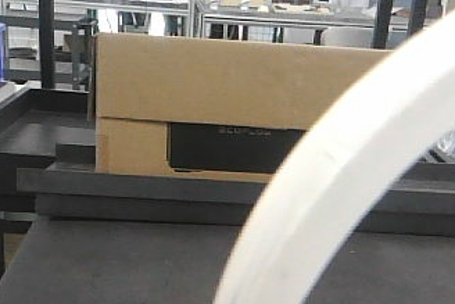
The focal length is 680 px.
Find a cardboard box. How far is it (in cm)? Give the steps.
Location: (197, 108)
Edges: (234, 180), (242, 42)
Size in pixels = √((242 - 234)² + (180 - 42)²) = 138 px
Physical size ≈ 20.8 cm
Depth = focal length · physical size / size in pixels = 680 · 20.8 / 138 = 102.5 cm
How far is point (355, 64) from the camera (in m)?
1.016
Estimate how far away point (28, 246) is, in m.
0.975
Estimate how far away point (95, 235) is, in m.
1.021
